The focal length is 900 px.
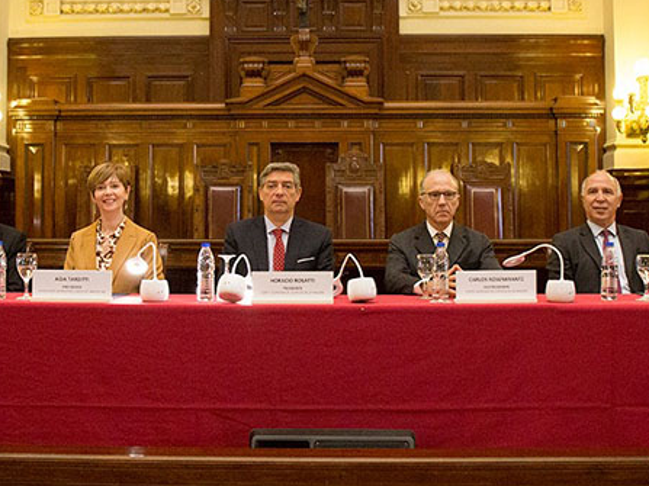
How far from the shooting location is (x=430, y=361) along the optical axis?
2539mm

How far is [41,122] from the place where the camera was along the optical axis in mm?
9315

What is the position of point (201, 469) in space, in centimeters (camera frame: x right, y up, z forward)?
(-20, -36, 144)

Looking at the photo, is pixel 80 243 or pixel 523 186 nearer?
pixel 80 243

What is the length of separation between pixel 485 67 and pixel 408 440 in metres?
8.95

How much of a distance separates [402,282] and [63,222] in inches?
252

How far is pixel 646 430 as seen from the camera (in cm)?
252

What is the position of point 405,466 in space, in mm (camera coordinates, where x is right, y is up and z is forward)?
(128, -353, 1441)

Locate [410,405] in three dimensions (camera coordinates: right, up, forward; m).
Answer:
(0.24, -0.45, 2.52)

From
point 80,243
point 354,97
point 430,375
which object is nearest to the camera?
point 430,375

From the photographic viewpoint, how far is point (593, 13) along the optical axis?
1049 centimetres

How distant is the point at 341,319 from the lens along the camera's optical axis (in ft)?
8.36

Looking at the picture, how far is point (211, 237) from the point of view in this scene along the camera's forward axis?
8.07m

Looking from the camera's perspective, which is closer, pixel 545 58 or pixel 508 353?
pixel 508 353

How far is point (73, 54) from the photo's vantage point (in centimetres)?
1042

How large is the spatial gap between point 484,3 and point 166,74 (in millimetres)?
3836

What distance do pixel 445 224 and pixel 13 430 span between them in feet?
7.12

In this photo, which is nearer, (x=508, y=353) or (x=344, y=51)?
(x=508, y=353)

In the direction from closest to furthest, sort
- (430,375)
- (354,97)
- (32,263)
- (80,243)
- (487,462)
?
1. (487,462)
2. (430,375)
3. (32,263)
4. (80,243)
5. (354,97)

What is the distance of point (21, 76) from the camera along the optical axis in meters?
10.4

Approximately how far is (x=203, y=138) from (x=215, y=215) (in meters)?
1.46

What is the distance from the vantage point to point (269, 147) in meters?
9.30

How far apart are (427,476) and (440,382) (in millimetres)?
1101
